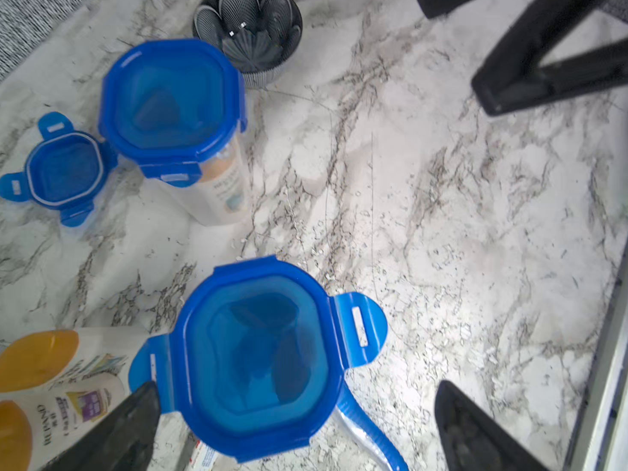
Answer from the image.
To point right at the loose blue lid @ (63, 170), I need to shift 9 inches to the left and 0 inches up.
